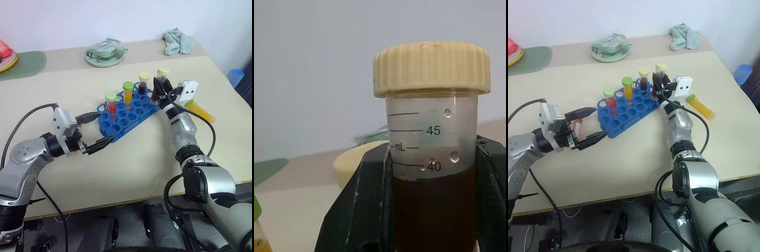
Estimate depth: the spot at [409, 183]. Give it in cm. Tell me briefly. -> Depth: 8.0 centimeters.
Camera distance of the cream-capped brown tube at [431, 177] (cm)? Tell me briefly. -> 7.7 centimeters.
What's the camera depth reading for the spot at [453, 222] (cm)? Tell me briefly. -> That's 7.8 centimeters.
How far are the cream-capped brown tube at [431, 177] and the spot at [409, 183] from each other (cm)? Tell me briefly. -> They're about 0.6 centimeters apart.
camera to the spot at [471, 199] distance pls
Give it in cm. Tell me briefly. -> It's 8.0 centimeters away.
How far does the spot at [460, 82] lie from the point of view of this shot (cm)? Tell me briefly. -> 7.2 centimeters, roughly.
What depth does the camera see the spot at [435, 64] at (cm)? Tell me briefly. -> It's 7.1 centimeters away.
